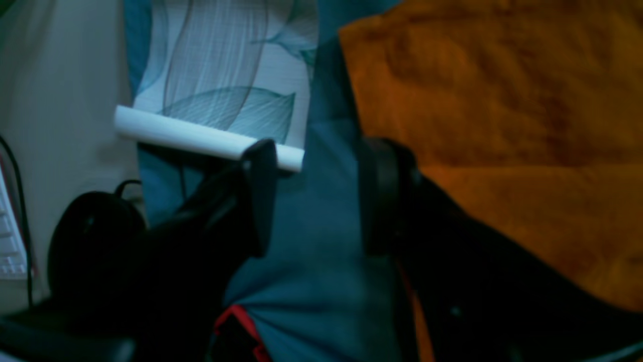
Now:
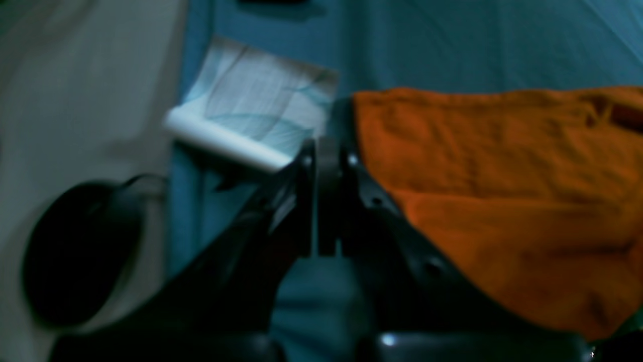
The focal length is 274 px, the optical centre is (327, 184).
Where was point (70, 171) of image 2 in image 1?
[77, 182]
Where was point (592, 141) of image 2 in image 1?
out of view
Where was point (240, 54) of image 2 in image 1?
[189, 6]
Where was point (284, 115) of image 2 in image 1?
[256, 82]
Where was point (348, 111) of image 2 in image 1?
[338, 58]
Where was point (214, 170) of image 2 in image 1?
[191, 167]
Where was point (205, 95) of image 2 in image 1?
[161, 77]
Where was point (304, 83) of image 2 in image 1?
[275, 28]
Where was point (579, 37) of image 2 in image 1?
out of view
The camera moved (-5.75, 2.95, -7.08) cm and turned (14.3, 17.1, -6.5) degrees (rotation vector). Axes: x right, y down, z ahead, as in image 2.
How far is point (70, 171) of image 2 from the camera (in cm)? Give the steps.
Same point in image 1: (77, 182)
Lens distortion: small
Without the rotation = (77, 182) rotated by (-14.3, -17.1, 6.5) degrees = (-148, 218)
Disparity in x = -148 - 70 = -218 px
Pixels from centre = -148 - 327 = -475 px
Depth = (focal length · move right - pixels from centre · move ahead) / disparity = (274 · (-5.75) - (-475) · (-7.08)) / (-218) = (-1575.5 - 3363) / (-218) = -4938.5 / (-218) = 22.7 cm
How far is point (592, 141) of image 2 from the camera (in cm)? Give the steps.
Same point in image 1: out of view, so can't triangulate
Depth ≈ 25.3 cm
